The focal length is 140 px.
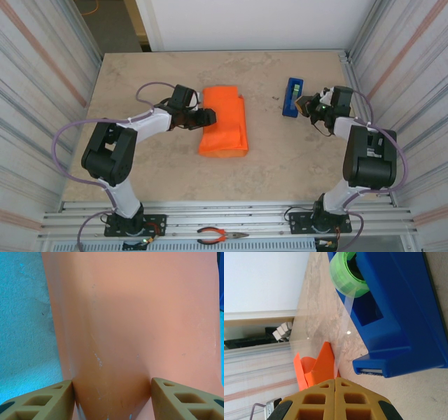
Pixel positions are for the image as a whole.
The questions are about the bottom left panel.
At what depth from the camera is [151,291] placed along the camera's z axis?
0.088 meters

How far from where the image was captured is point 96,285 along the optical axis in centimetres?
6.7

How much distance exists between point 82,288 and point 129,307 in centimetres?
2.8

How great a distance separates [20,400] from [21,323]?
0.064 m

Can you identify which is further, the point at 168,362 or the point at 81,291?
the point at 168,362

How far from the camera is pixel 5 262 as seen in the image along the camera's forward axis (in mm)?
100

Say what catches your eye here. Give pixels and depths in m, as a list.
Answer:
- paper (133,315): 0.078 m

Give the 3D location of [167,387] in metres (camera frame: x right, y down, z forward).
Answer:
(0.032, 0.029, 0.075)

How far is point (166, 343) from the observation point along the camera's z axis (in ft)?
0.316

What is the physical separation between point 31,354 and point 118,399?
0.265 ft

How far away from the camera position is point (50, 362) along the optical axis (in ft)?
0.391

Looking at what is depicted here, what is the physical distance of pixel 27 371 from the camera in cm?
11.0

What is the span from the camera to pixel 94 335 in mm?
68

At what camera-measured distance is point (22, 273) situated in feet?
0.347

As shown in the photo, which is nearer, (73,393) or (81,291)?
(81,291)

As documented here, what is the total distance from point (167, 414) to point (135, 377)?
24mm

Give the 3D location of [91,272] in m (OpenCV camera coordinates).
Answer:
(-0.009, -0.030, 0.066)
